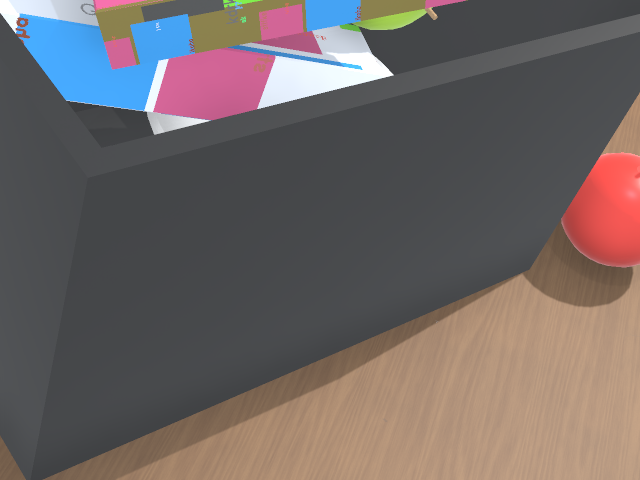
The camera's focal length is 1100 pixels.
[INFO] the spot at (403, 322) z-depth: 55 centimeters
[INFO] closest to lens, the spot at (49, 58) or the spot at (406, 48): the spot at (49, 58)
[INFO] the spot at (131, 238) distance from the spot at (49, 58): 13 centimeters
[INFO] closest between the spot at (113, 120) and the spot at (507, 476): the spot at (507, 476)
